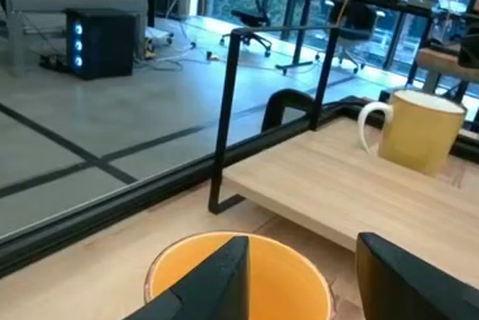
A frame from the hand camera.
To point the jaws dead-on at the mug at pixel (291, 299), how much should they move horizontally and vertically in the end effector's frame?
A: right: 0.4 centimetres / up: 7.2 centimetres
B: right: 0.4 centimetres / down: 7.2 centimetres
B
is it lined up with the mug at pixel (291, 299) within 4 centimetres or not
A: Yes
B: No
B
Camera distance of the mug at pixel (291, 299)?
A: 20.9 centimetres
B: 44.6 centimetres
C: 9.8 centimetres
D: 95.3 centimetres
A
